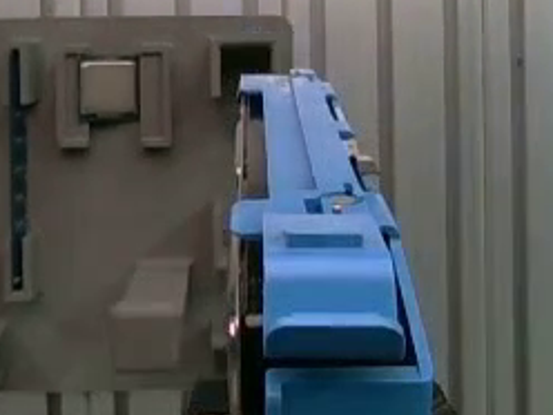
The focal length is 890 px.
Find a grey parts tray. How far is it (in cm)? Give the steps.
Pixel: (83, 126)
Opposite edges: (112, 18), (112, 389)
Size in pixels = 389 - 18 = 371 px
Physical size: about 21.8 cm
Depth = focal length * physical size / size in pixels = 890 * 21.8 / 371 = 52.3 cm
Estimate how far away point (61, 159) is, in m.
0.517
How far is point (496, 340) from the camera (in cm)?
53.1
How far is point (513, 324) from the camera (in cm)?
53.1
